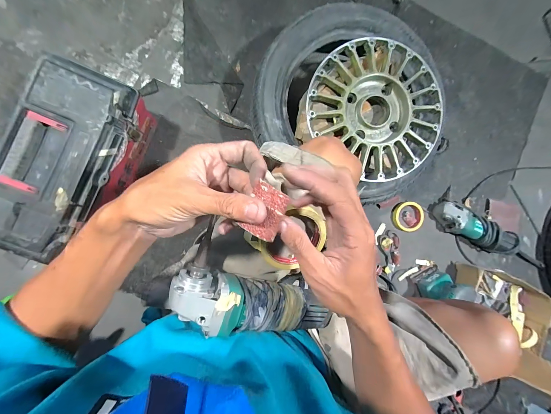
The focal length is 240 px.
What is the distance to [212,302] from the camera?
293mm

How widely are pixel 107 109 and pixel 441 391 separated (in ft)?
2.54

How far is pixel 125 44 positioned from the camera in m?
0.69

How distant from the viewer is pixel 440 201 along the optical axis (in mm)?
788

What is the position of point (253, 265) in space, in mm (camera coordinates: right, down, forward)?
(-32, 86, 349)

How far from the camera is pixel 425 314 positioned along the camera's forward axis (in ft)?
1.28

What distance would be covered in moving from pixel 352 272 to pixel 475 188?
87.8 cm

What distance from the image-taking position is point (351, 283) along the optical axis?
0.21 metres

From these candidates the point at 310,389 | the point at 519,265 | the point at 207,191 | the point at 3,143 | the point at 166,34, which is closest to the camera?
the point at 207,191

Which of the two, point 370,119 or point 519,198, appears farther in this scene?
point 519,198

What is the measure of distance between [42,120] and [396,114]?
0.75 metres

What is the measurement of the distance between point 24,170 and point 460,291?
1082 millimetres

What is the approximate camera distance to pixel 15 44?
65.9cm

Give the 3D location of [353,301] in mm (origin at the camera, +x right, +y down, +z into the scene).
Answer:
(69, 84, 210)

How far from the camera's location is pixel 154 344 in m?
0.30

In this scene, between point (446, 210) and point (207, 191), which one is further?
point (446, 210)

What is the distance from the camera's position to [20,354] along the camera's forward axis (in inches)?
8.52

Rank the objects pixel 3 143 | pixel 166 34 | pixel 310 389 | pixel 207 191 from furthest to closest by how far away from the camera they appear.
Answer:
pixel 166 34 > pixel 3 143 > pixel 310 389 > pixel 207 191

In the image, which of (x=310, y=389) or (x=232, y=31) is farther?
(x=232, y=31)

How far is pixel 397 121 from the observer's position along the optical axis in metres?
0.55

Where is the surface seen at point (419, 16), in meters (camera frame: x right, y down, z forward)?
(0.475, -0.627, 0.783)

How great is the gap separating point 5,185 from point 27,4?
1.857ft

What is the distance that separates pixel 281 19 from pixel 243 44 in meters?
0.15
